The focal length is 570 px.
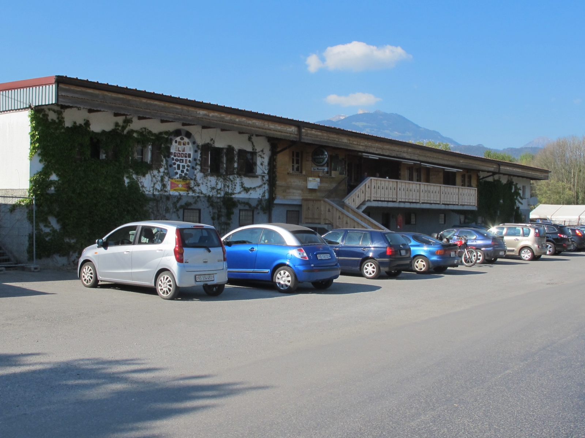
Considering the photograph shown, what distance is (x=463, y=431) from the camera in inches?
191

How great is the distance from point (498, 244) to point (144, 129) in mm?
15518

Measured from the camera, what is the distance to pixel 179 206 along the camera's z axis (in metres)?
22.2

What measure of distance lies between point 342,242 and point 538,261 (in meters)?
13.3

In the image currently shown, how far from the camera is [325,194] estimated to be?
1169 inches

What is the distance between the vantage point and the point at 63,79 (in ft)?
53.5

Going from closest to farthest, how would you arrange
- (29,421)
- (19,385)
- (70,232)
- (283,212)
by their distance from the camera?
(29,421) < (19,385) < (70,232) < (283,212)

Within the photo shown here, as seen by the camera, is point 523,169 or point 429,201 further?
point 523,169

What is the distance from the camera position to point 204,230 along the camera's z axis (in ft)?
42.5

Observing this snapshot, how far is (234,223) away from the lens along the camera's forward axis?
24.6 meters

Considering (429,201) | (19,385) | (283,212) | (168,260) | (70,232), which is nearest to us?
(19,385)

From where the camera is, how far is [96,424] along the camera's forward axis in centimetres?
489

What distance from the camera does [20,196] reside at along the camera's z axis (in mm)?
17000

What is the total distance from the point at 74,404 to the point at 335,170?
25.9 meters

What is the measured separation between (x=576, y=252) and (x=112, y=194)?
29.7 metres

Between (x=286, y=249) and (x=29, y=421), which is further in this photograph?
(x=286, y=249)

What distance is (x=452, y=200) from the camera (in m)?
36.5

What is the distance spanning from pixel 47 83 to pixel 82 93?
3.19ft

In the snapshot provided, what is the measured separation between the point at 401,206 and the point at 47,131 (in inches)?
768

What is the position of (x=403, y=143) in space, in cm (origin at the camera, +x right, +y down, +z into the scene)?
(641, -434, 3288)

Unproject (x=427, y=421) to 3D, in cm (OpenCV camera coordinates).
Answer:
(120, 180, 506)

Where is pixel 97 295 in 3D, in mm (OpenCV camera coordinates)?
(-4367, 1720, 12727)
